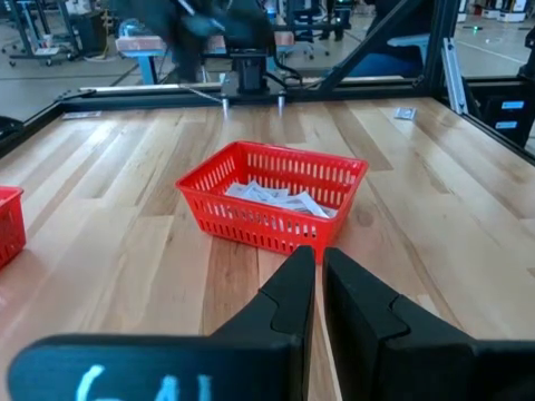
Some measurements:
What would you say the width of the red basket at 259,224 is?
A: 3 inches
B: 6 inches
C: 4 inches

B: 6 inches

Guess how far the red basket at 259,224 is from the lens.
A: 19 inches
B: 12 inches
C: 8 inches

B: 12 inches

